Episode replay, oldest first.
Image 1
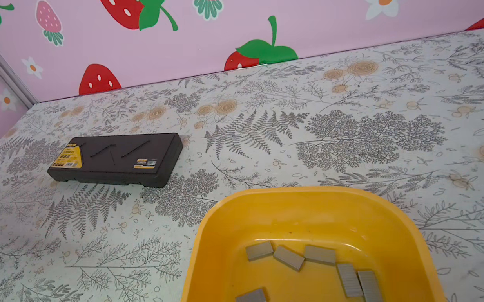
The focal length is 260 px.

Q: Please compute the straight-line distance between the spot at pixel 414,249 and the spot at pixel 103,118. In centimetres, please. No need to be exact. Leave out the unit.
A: 57
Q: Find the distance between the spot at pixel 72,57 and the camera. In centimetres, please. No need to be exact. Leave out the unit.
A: 63
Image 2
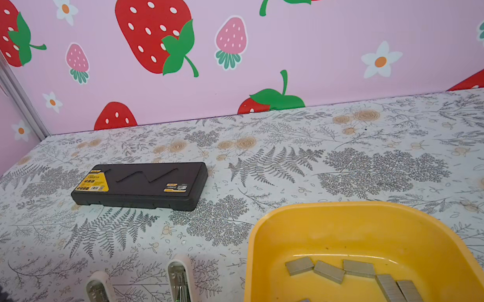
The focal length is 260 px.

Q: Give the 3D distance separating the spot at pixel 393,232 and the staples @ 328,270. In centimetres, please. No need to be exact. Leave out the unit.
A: 7
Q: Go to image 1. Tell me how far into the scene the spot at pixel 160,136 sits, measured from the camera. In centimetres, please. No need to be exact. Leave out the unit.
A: 41
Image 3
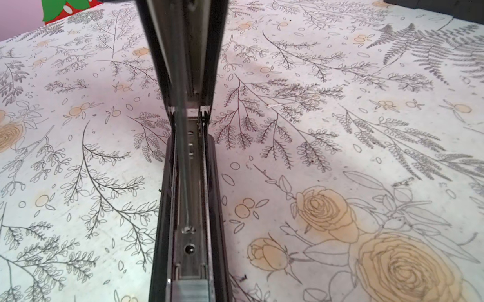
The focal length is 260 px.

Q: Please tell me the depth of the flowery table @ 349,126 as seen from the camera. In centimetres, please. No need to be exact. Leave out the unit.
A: 19
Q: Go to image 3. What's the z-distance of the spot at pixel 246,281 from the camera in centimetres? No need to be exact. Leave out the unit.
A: 12
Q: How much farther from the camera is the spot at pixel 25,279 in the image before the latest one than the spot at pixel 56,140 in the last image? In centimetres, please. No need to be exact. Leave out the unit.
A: 13
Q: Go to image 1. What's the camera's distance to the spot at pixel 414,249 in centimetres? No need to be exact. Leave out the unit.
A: 20
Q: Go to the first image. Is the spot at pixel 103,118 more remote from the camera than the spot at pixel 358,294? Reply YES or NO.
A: YES
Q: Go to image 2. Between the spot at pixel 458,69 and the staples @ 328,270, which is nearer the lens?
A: staples @ 328,270
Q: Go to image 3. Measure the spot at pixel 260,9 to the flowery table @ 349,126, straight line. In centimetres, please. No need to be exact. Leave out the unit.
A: 22
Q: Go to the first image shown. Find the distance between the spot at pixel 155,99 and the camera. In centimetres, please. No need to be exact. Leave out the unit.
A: 55
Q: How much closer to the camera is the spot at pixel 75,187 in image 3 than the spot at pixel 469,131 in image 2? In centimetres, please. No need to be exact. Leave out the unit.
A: 30
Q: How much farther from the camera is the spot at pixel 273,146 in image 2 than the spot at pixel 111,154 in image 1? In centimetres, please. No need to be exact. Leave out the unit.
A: 9
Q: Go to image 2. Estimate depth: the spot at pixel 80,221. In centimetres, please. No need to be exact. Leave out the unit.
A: 41
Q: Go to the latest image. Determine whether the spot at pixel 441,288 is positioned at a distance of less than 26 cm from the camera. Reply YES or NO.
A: YES
